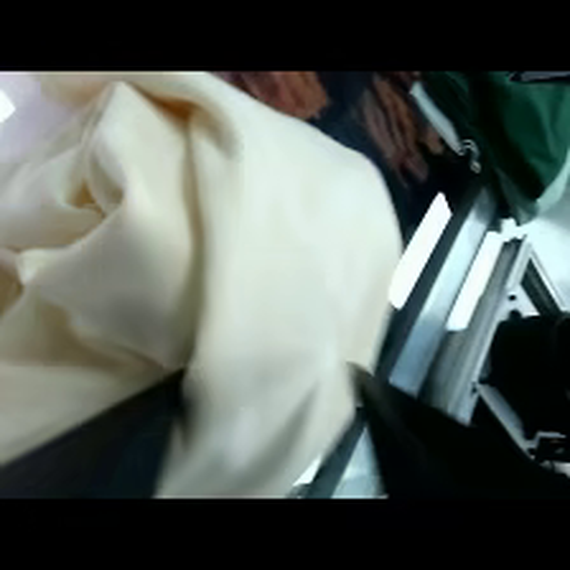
Input: Report the point-to-point distance between the spot at pixel (515, 240) and the spot at pixel (517, 197). I need it in cm. Return JSON.
Output: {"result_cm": 5.7}
Input: Who is nearer to the camera, the spot at pixel (326, 110) or the spot at pixel (515, 240)? Return JSON.
Output: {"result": "spot at pixel (326, 110)"}
Input: From the camera's point of view, is the spot at pixel (408, 115) more than 33 centimetres away? Return JSON.
Output: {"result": true}
Input: how far away is the spot at pixel (517, 197) from the camera in this shot
I need it in cm. Return JSON.
Output: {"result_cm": 76.4}
Input: Where along the depth axis is the spot at pixel (497, 159), counting from the camera? I need it in cm. Return JSON.
Output: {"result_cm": 73.0}
